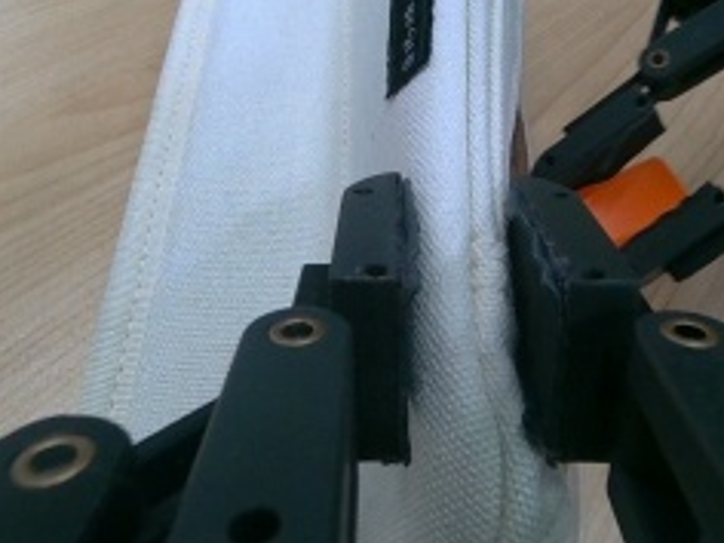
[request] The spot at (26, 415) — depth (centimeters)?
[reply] 16.2 cm
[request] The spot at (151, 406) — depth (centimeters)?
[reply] 16.0 cm
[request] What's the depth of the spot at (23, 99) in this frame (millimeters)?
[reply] 204 mm
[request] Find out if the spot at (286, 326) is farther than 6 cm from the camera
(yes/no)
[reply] yes
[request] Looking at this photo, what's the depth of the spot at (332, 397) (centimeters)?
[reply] 6.7 cm
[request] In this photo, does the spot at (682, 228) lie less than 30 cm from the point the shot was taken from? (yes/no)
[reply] yes
